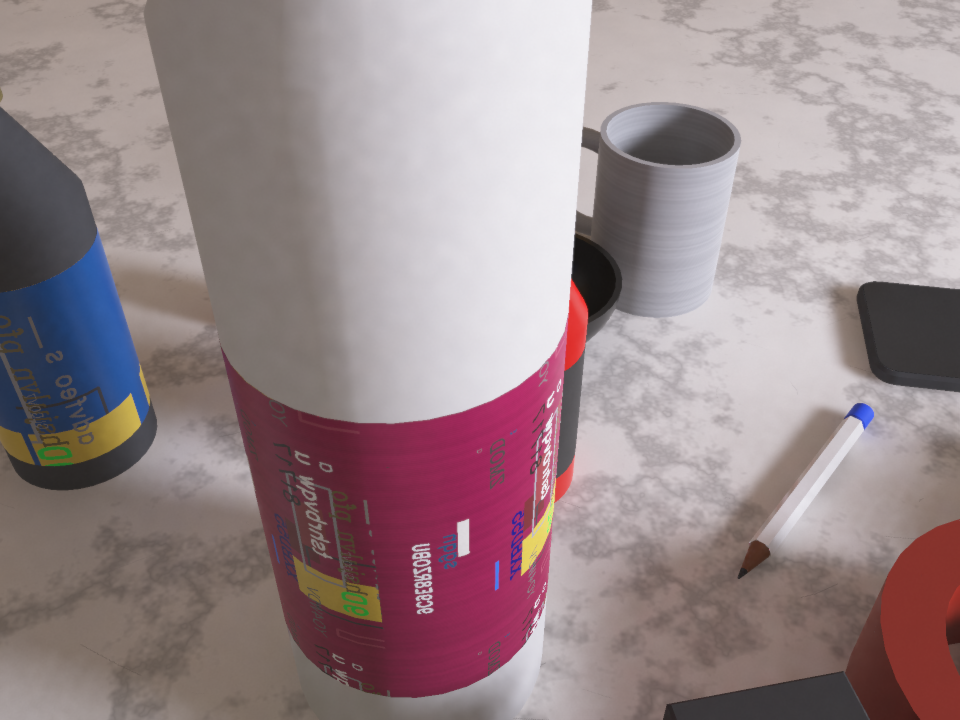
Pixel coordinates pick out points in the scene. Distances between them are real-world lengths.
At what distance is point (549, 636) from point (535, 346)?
0.166m

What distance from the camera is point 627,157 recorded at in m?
0.436

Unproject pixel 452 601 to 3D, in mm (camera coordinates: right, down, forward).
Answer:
(-7, 65, 256)

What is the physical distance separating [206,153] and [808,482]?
294 millimetres

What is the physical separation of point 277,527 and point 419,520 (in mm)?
45

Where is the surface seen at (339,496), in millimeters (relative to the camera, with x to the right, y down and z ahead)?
(-33, 32, 227)

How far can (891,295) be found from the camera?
1.591 ft

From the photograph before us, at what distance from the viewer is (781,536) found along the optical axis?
0.371 m

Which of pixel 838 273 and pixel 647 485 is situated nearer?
pixel 647 485

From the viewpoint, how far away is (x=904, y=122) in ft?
2.111

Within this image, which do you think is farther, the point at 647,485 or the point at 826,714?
the point at 647,485

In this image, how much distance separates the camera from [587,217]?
0.509 meters

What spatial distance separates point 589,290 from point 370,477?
0.912 ft

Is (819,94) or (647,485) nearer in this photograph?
(647,485)

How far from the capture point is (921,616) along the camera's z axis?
0.970ft

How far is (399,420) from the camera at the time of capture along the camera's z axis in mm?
208

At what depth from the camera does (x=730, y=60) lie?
2.358 feet
